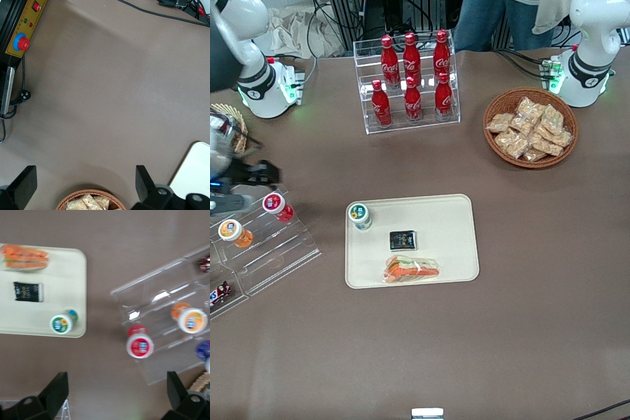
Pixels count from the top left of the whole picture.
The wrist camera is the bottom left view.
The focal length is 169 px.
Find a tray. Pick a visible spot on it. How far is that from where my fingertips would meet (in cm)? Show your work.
Where the fingertips would meet: at (119, 373), depth: about 15.5 cm
Tray: at (70, 280), depth: about 49.8 cm
Forward = object depth - fingertip depth = 49.8 - 15.5 = 34.3 cm
Right of the fingertips: about -16.5 cm
Down from the fingertips: about -15.6 cm
Distance = sqrt(forward^2 + right^2 + down^2) = sqrt(34.3^2 + (-16.5)^2 + (-15.6)^2) = 41.1 cm
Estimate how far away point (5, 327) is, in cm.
53.3
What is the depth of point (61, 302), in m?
0.515
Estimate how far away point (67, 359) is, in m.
0.563
